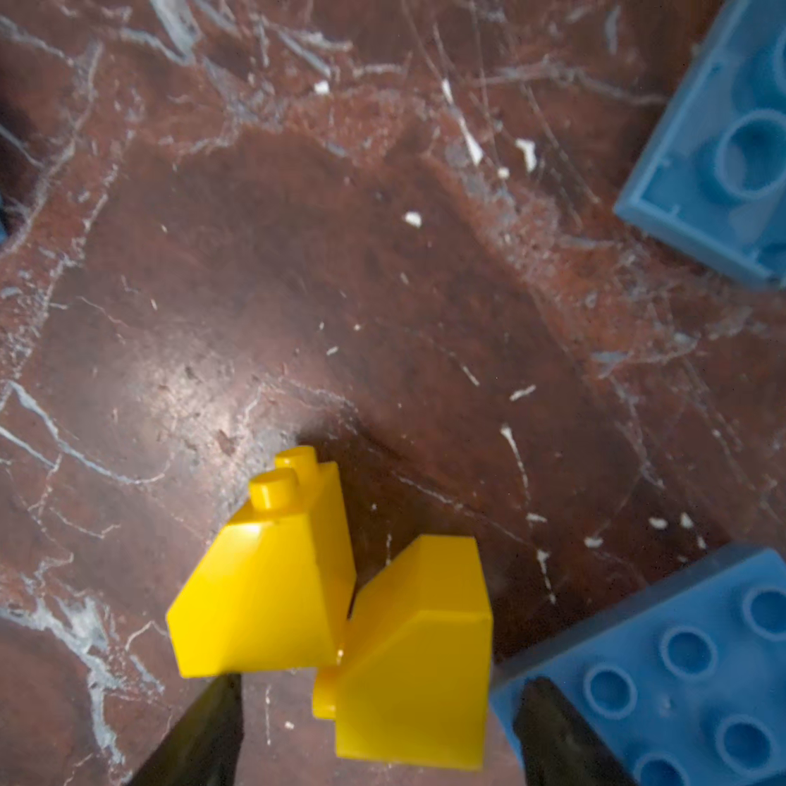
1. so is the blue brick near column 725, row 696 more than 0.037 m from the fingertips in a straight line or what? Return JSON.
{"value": true}
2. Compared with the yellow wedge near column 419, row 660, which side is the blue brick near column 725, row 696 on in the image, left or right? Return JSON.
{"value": "right"}
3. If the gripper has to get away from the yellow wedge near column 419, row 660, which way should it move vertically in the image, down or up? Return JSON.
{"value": "down"}
